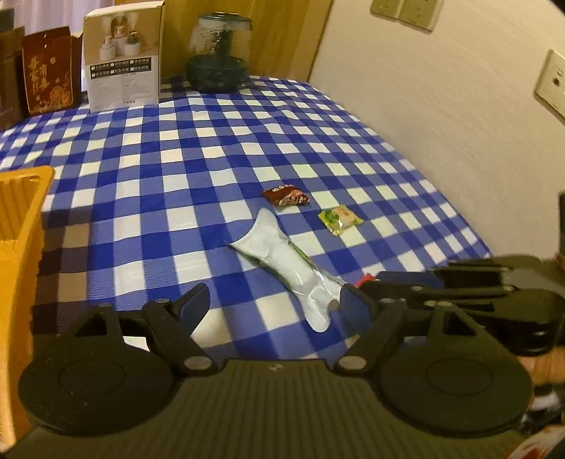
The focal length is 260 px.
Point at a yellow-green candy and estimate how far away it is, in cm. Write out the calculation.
Position in the image: (340, 220)
Edges: (334, 207), (346, 229)
Size in pixels = sqrt((346 - 334)**2 + (229 - 207)**2) = 25 px
True size ~ 2.7 cm
Distance from the camera = focal length * true size / size in pixels = 260 * 2.7 / 25 = 28.1 cm
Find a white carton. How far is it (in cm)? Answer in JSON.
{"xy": [124, 57], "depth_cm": 31.3}
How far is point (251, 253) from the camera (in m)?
0.23
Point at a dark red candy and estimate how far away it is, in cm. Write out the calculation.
Position in the image: (286, 195)
Edges: (264, 196), (305, 194)
Size in pixels = sqrt((305 - 264)**2 + (196 - 194)**2) = 41 px
True size ~ 4.5 cm
Distance from the camera = focal length * true size / size in pixels = 260 * 4.5 / 41 = 28.5 cm
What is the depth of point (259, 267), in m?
0.22
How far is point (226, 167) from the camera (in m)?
0.31
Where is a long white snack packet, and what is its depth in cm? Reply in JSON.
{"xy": [283, 261], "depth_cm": 22.5}
